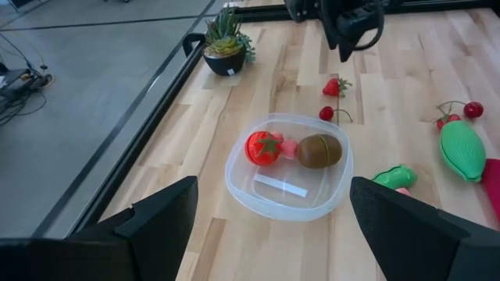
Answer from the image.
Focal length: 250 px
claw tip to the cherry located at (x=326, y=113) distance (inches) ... 14.7
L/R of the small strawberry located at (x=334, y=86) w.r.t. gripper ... right
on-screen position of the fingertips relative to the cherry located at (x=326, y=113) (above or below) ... below
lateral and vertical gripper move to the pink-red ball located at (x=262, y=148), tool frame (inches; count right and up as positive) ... (0.2, -3.2)
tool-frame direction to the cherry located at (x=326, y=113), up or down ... down
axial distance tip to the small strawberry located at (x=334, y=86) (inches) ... 16.0
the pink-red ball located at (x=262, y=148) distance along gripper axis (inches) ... 10.2
